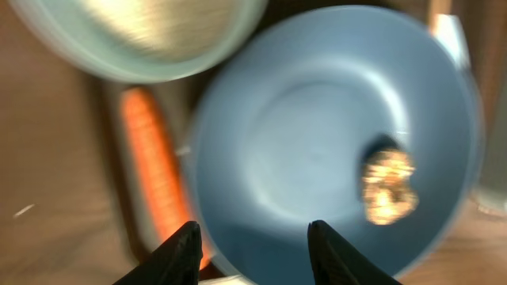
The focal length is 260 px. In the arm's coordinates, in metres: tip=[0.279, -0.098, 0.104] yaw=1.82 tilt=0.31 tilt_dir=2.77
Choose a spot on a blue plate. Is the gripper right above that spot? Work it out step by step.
Blue plate: at (344, 80)
Going straight down, the gripper lands at: (228, 157)
Offset right in the image ≈ 0.091 m
Offset up in the image ≈ 0.059 m
Image right, in the arm's axes = (cos(yaw), sin(yaw)) = (cos(1.82), sin(1.82)) = (-0.247, 0.969)
Image up, in the arm's axes = (-sin(yaw), cos(yaw)) = (-0.969, -0.247)
Move = offset right · image right + offset up · image up = 0.091 · (-0.247, 0.969) + 0.059 · (-0.969, -0.247) = (-0.080, 0.074) m
New position = tip + move = (0.279, -0.098) + (-0.080, 0.074) = (0.199, -0.024) m
Length of the move = √((-0.080)² + 0.074²) = 0.109 m
Lined up (within 0.02 m)? 0.109 ≥ 0.02, so no
